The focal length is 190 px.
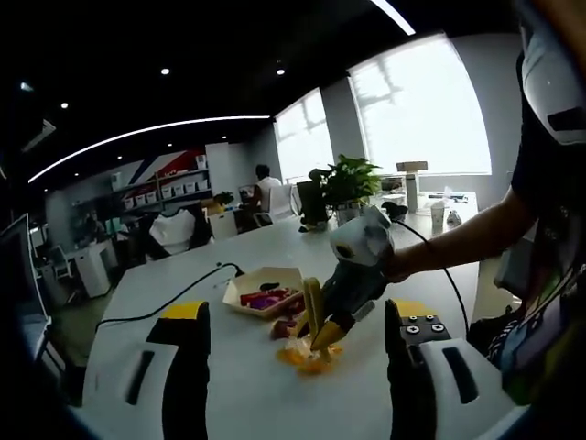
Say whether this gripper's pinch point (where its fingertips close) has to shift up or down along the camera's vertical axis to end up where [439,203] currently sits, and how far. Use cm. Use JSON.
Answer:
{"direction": "up", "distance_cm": 11.9}

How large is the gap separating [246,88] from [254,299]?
362.1 centimetres

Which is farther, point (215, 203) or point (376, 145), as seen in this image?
point (215, 203)

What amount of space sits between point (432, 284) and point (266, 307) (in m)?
0.374

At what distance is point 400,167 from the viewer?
5.172 ft

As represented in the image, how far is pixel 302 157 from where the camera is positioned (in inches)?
143.15

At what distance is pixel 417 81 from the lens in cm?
152.5

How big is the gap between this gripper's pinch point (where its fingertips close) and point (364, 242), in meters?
0.134

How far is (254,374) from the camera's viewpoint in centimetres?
21.5

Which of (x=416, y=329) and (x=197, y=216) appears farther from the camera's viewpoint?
(x=197, y=216)

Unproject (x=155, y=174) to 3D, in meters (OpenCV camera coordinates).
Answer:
(-3.484, -1.059, 3.656)

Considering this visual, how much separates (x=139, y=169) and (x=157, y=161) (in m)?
0.545

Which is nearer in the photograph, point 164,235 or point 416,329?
point 416,329

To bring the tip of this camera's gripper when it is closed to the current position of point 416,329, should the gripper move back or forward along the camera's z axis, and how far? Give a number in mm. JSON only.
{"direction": "back", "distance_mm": 61}

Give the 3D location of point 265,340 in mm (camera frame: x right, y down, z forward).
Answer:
(-60, 220, 293)

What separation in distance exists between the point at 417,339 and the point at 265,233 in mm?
1065

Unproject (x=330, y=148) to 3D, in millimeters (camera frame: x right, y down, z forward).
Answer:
(532, -1166, 3031)

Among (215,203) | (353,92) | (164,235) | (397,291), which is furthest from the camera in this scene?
(215,203)

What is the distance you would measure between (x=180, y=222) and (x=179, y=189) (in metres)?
3.790

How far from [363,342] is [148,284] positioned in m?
0.754

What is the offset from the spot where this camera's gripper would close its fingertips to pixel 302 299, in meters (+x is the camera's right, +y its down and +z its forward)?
(0.012, 0.126, 0.270)

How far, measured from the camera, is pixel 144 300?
0.434 m

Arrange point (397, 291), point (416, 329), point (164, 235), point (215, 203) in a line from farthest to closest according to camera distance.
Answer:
point (215, 203), point (164, 235), point (397, 291), point (416, 329)

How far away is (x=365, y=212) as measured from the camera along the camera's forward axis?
0.238 m

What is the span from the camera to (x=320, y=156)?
3.270m

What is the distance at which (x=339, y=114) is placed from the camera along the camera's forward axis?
2.614m

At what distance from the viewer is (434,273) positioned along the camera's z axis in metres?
0.373
